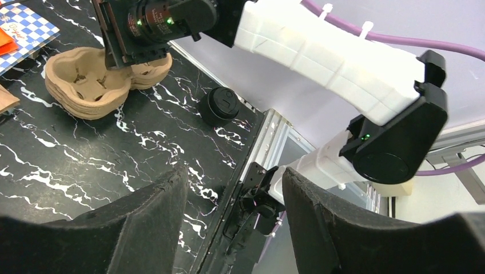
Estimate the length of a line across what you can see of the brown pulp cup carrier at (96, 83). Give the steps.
Physical size ≈ 18.3 cm
Opposite edges: (45, 80), (148, 88)
Apparent size = √((148 − 45)² + (88 − 80)²) = 103 px
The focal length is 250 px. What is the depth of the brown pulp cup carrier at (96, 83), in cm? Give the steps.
Distance from the camera = focal length × physical size / apparent size = 250 × 18.3 / 103 = 44.4 cm
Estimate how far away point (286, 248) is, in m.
0.623
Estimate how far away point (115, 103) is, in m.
0.427
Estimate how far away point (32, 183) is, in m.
0.388
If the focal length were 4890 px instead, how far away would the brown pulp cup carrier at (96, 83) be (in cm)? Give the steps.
Distance from the camera = focal length × physical size / apparent size = 4890 × 18.3 / 103 = 868.8 cm
